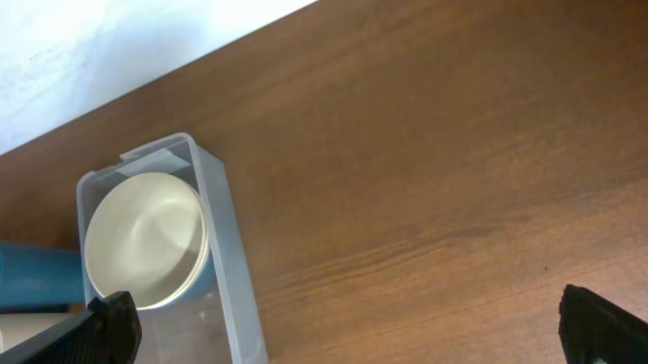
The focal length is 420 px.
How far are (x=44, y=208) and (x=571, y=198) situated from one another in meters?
0.805

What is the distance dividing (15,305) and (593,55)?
0.777m

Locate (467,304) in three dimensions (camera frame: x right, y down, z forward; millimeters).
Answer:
(166, 142, 481)

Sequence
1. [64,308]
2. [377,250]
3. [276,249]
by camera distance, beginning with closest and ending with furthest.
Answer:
1. [377,250]
2. [276,249]
3. [64,308]

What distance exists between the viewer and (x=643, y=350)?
0.224ft

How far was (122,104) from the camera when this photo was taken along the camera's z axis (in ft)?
2.364

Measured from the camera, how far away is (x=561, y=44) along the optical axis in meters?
0.512

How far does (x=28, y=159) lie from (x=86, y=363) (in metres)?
0.841

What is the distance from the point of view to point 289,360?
0.531 m

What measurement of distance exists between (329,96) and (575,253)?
0.371 meters

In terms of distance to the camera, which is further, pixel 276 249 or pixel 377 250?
pixel 276 249

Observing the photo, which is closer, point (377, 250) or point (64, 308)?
point (377, 250)

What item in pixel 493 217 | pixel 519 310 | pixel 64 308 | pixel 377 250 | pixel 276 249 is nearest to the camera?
pixel 519 310

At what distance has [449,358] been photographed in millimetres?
474

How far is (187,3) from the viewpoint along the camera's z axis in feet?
1.924

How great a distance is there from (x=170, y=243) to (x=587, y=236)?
0.528 m

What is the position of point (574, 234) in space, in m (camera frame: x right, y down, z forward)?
(0.284, 0.059, 0.461)

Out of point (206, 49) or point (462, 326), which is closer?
point (462, 326)

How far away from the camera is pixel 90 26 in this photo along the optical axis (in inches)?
22.77

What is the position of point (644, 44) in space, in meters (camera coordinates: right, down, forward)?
(0.392, -0.168, 0.481)

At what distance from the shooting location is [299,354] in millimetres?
528

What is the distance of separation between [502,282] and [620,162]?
0.194 metres

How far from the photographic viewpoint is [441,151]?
1.737 feet
